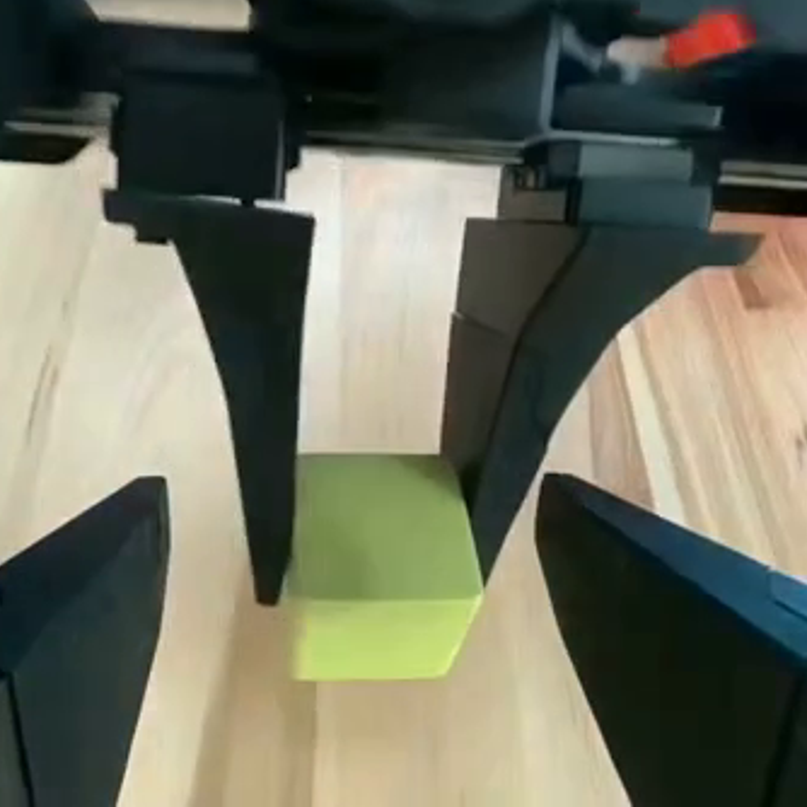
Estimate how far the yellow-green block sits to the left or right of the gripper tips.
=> The left/right gap between the gripper fingers and the yellow-green block measures 0.4 cm to the right.
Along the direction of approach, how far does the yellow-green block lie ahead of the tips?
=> The approach depth from the fingertips to the yellow-green block is about 1.0 cm.
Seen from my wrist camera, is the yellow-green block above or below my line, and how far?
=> Viewed through the wrist-mounted camera, the yellow-green block is displaced vertically from the gripper's boresight by 2.0 cm down.
